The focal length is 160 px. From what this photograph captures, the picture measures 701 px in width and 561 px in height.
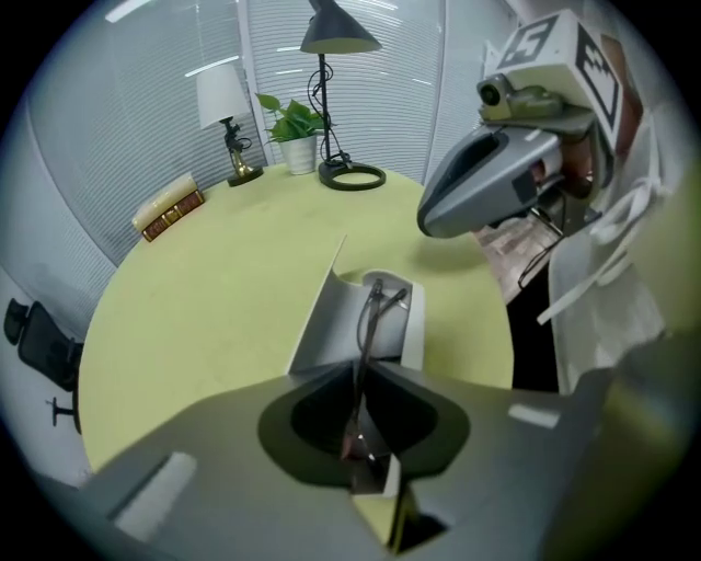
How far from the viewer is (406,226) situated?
0.233m

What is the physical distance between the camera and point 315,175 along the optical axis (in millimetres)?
392

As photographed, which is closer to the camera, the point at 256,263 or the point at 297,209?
the point at 256,263

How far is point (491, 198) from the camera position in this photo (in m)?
0.076

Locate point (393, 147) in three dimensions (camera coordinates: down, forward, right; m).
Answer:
(-0.834, 0.868, 0.250)

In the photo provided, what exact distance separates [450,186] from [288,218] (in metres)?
0.245

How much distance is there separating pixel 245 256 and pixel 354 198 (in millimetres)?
212

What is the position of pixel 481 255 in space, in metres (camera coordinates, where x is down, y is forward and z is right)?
(-0.032, 0.192, 0.174)

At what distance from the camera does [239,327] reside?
14.5 centimetres

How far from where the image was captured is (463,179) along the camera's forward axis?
0.088m

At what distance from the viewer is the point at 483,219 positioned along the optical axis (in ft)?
0.288

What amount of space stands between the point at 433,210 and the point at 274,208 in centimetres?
29.5

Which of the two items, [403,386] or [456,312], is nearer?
[403,386]

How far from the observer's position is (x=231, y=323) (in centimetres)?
14.7

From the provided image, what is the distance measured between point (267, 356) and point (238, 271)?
0.420 feet

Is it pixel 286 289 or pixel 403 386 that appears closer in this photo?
pixel 403 386

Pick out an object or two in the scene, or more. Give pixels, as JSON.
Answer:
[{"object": "case", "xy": [329, 323]}, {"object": "dark thin-framed glasses", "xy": [371, 317]}, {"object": "small white lamp", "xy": [223, 99]}]

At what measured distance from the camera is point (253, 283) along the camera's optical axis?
0.586 ft
